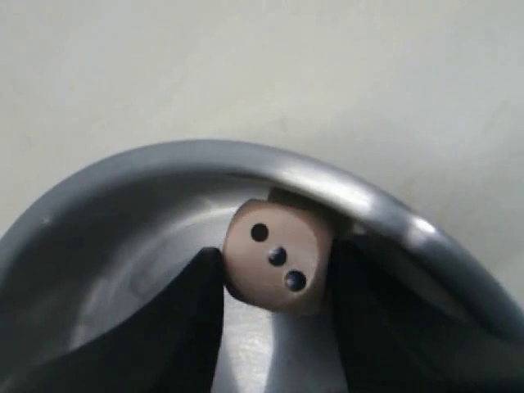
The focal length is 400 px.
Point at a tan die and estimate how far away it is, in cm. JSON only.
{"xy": [277, 245], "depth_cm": 10.6}
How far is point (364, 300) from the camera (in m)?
0.09
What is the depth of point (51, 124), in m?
0.18
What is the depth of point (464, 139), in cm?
12.2
